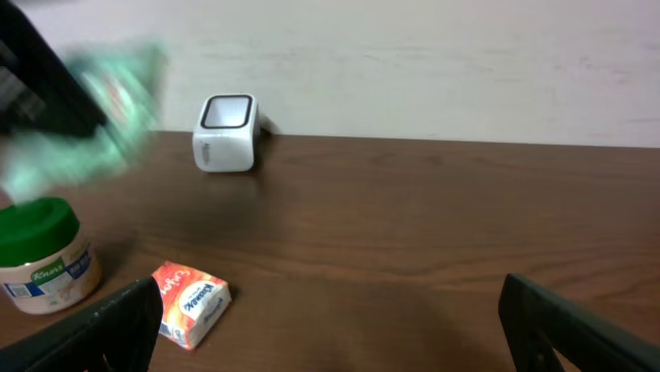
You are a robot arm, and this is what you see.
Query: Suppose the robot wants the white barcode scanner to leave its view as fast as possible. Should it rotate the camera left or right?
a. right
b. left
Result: a
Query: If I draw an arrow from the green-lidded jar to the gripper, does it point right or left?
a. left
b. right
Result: b
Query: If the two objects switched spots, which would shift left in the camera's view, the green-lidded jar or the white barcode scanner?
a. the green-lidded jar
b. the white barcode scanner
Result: b
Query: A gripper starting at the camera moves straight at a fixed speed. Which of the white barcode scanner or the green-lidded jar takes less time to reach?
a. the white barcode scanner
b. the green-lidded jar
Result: b
